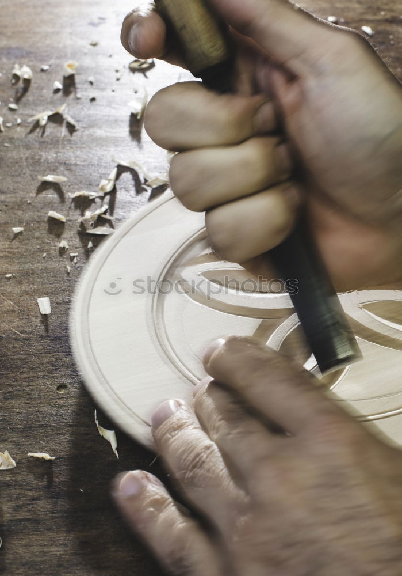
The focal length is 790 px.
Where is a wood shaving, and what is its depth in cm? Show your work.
Position in the image: (50, 113)
Edge pixels: (28, 119), (70, 116)
Apparent span = sqrt((70 - 28)^2 + (119 - 116)^2) = 42 px
True span: about 1.7 cm
Depth = focal length * true span / apparent span = 790 * 1.7 / 42 = 32.0 cm
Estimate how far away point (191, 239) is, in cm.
27.2
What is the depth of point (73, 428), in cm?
21.9
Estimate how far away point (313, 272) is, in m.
0.216
